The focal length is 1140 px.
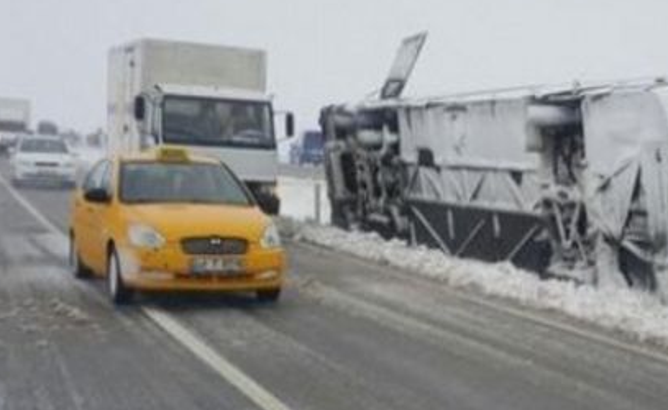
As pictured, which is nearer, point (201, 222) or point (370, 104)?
point (201, 222)

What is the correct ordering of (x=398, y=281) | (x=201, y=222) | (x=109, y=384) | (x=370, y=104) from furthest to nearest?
(x=370, y=104) > (x=398, y=281) > (x=201, y=222) > (x=109, y=384)

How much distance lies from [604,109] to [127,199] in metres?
5.52

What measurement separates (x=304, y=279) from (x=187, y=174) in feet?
6.97

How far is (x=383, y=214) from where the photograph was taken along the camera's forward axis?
19.8 meters

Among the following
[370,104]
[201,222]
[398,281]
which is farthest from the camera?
[370,104]

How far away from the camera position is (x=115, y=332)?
10.4 metres

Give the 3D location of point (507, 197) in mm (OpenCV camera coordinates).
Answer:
(2381, -104, 15477)

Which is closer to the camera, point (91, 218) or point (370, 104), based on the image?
point (91, 218)

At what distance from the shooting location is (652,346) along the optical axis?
9909 mm

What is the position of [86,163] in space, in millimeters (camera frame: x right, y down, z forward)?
(-11593, -1946, 55126)

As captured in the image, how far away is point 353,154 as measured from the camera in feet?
68.3

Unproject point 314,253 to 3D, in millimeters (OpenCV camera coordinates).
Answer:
(-312, 783, 18467)

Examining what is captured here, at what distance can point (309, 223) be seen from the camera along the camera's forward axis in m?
23.6

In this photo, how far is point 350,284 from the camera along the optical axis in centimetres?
1427

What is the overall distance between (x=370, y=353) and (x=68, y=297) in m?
4.46

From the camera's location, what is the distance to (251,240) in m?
12.1

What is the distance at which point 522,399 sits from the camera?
7.77 meters

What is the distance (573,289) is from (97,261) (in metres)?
5.44

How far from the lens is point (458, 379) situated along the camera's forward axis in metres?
8.43

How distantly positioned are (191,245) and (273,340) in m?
2.19

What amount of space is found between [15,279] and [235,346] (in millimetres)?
5261

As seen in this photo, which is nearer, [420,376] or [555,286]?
[420,376]
